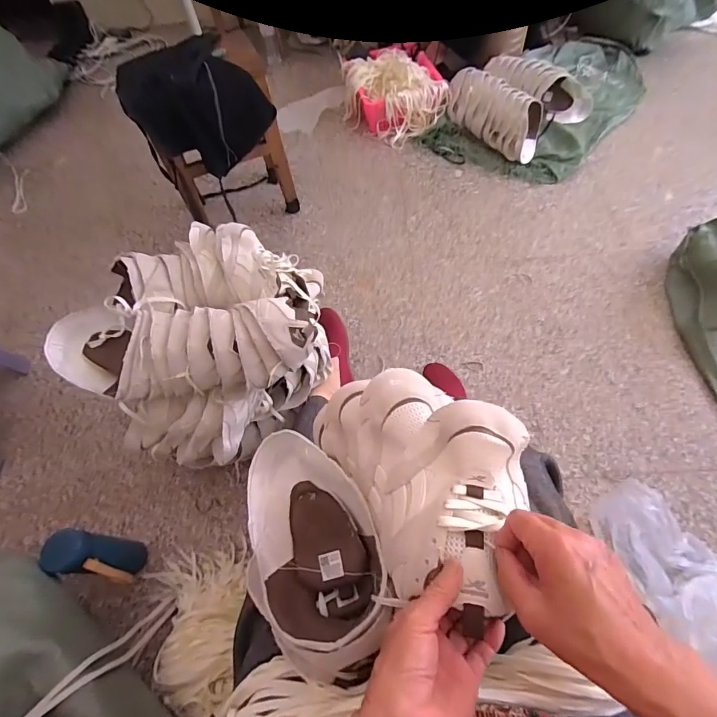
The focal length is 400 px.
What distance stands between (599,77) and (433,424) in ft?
5.97

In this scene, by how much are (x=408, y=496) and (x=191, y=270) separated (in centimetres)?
57.2

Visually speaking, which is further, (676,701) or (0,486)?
(0,486)

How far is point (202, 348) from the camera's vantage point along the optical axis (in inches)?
25.32

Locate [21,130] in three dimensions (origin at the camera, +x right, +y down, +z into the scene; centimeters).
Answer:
(-121.3, -82.2, 144.2)

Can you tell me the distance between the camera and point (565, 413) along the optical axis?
90.9 centimetres

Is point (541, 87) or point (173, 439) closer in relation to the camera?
point (173, 439)

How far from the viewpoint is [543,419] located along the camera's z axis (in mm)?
894

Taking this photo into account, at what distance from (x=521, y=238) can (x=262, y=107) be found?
786 mm

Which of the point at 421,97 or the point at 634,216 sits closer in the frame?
the point at 634,216

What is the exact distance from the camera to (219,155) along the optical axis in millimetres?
1038

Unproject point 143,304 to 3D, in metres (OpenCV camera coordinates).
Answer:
(-0.376, -0.094, 0.699)

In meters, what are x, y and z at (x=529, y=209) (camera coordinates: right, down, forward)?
(0.521, -0.455, 1.224)

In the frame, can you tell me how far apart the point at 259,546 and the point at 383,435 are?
18.1cm

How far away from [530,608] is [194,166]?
3.727ft

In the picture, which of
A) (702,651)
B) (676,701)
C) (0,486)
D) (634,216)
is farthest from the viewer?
(634,216)

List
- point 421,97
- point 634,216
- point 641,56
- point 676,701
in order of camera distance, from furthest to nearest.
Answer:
point 641,56 → point 421,97 → point 634,216 → point 676,701

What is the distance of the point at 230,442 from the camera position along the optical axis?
0.72 metres

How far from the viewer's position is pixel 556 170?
1270 millimetres

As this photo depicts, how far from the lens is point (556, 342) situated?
1.00m

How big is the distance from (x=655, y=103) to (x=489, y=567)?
1846 millimetres

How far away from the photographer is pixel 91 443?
0.93 meters

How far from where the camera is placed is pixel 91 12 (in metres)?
1.79
